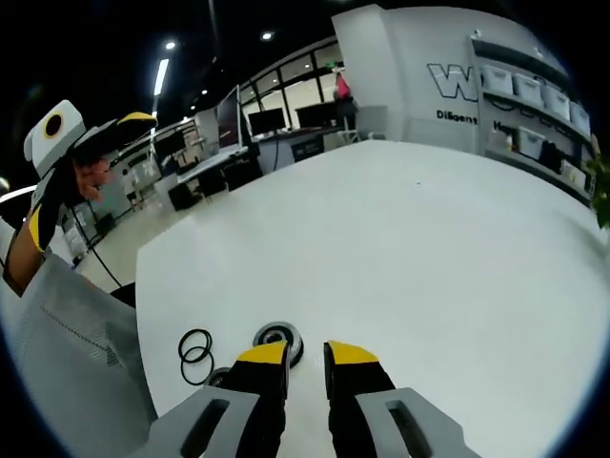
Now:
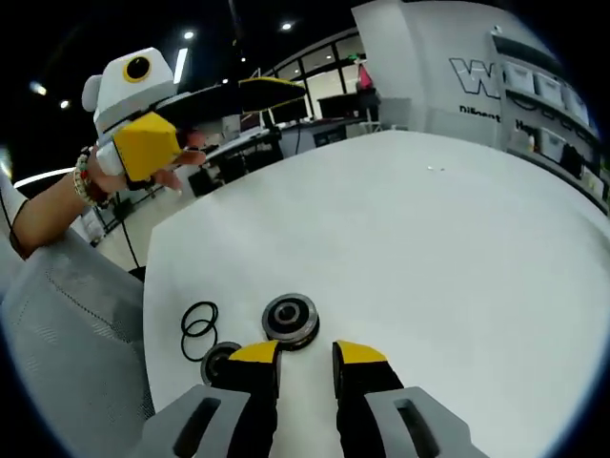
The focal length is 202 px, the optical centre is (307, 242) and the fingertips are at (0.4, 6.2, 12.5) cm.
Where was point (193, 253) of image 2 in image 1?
[180, 278]
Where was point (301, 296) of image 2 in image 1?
[286, 324]
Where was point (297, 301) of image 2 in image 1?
[283, 328]
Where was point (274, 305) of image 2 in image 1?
[263, 334]
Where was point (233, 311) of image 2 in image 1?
[226, 338]
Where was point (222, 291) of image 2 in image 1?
[212, 316]
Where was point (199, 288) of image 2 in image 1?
[191, 314]
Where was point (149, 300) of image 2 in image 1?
[142, 325]
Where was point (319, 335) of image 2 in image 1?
[304, 358]
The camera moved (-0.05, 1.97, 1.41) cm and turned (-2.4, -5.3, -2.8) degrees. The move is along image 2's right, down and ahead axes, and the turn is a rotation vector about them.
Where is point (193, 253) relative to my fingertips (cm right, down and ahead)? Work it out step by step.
Match in image 1: (180, 278)
Lens distortion: too large to triangulate
Depth ≈ 27.6 cm
Right of the camera ≈ -17.7 cm
Down from the camera ≈ 1.7 cm
Offset = (right, down, depth) − fingertips = (-17.7, 1.7, 27.6) − (0.4, 6.2, 12.5) = (-18.1, -4.5, 15.1) cm
Between the fingers? no
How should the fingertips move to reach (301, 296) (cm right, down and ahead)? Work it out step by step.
Match in image 1: (286, 324)
Lens distortion: too large to triangulate
Depth ≈ 15.2 cm
Right of the camera = (x − centre x) × depth / focal length = (301 − 307) × 15.2 / 202 = -0.5 cm
Down from the camera = (y − centre y) × depth / focal length = (296 − 242) × 15.2 / 202 = 4.1 cm
Offset = (right, down, depth) − fingertips = (-0.5, 4.1, 15.2) − (0.4, 6.2, 12.5) = (-0.9, -2.1, 2.7) cm
Between the fingers? no
